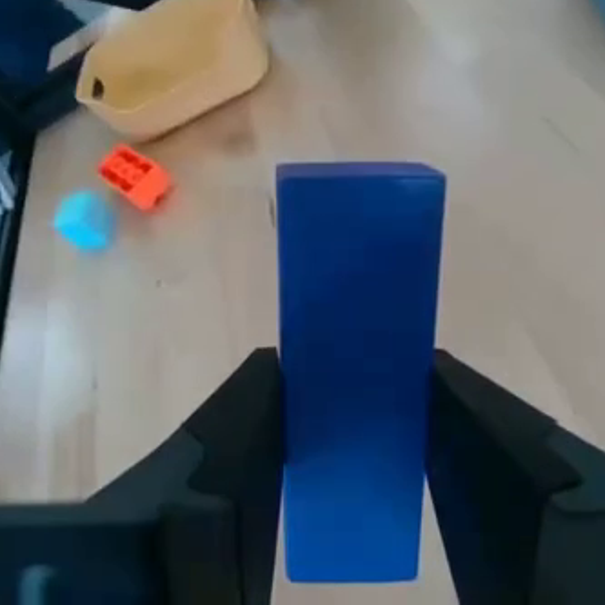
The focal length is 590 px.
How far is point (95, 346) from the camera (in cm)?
38.0
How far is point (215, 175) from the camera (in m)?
0.423
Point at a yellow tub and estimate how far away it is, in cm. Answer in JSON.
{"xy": [182, 59], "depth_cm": 50.9}
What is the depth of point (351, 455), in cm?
9.7
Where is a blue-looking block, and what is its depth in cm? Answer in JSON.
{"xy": [360, 208], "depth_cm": 8.7}
